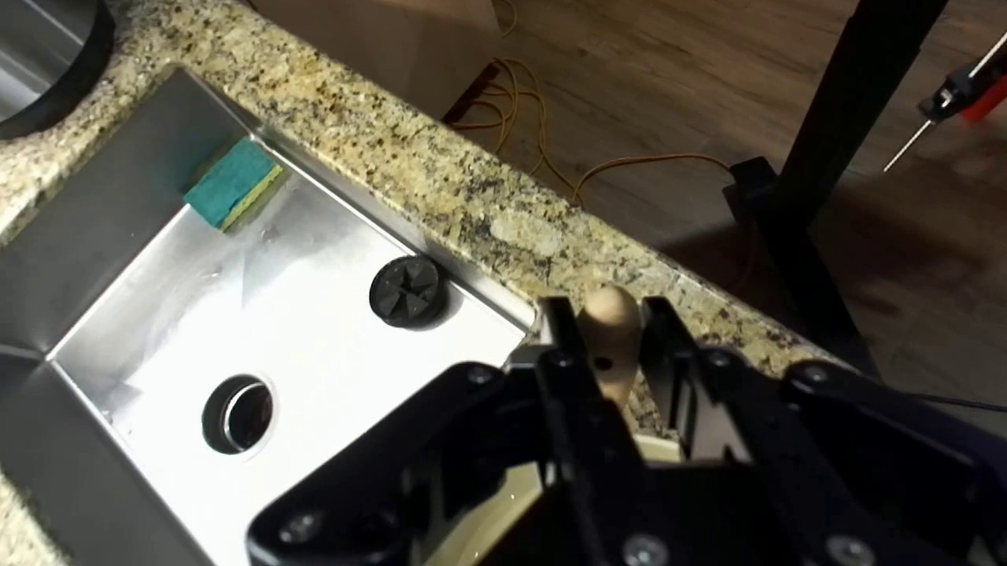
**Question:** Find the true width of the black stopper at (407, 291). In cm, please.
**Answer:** 8.8 centimetres.

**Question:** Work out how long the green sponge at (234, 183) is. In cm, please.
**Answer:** 11.2 centimetres.

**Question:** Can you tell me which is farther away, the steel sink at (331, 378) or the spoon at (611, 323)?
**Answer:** The steel sink.

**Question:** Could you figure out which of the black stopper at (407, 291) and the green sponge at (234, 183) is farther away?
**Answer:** The green sponge.

